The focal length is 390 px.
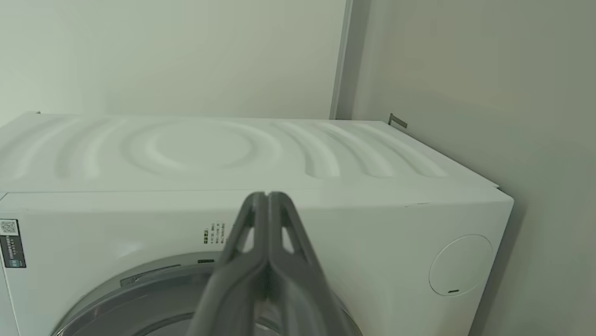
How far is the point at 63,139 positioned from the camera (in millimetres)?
618

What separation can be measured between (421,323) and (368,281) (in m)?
0.124

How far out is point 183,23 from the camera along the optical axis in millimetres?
959

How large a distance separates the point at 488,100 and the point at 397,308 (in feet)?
1.232

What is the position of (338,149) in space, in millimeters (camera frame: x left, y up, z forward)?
(-66, 30, 657)

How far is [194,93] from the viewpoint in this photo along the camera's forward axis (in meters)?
1.014

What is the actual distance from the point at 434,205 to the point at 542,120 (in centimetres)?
21.9

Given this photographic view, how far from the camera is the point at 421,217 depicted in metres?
0.511

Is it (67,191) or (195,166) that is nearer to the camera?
(67,191)

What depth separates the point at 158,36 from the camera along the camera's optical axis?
0.949 metres

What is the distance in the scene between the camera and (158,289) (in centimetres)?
44.7

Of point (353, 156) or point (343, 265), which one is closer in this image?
point (343, 265)

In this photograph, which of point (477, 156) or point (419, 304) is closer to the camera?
point (419, 304)

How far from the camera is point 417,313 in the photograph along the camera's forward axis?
561 millimetres

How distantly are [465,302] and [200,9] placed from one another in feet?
2.800

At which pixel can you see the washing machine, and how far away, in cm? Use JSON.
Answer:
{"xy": [207, 155], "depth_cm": 61.1}

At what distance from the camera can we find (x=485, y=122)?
688mm

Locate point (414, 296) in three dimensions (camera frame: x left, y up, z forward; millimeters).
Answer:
(-163, -181, 548)
